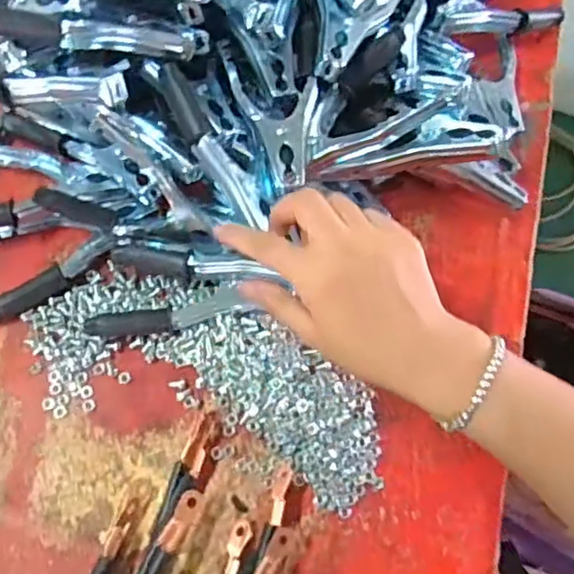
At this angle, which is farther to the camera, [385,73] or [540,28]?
[540,28]

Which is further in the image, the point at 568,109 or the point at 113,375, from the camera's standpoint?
the point at 568,109

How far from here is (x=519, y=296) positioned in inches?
19.15

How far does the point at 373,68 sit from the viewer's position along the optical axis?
453 mm

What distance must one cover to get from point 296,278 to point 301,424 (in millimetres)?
131

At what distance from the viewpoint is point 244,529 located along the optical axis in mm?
415

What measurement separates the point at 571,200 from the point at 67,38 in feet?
4.406

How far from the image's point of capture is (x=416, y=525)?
16.82 inches

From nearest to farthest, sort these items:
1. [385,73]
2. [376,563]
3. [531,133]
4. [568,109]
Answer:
[376,563], [385,73], [531,133], [568,109]

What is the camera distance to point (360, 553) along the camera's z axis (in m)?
0.420

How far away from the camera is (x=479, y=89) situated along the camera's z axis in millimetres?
533

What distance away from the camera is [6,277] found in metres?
0.473

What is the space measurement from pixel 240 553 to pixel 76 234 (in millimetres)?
262

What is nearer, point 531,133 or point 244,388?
point 244,388

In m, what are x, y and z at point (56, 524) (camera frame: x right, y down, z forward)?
(-0.151, 0.153, 0.416)

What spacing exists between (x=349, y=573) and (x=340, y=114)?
0.316 m

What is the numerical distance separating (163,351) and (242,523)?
0.415 ft

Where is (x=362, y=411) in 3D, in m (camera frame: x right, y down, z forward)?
(0.051, 0.085, 0.446)

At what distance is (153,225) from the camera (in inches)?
18.29

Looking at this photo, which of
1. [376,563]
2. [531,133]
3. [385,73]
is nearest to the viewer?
[376,563]

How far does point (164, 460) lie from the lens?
0.434 meters

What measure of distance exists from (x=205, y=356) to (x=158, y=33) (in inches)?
9.33

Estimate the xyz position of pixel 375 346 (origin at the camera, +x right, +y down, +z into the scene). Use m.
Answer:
(0.048, 0.032, 0.349)
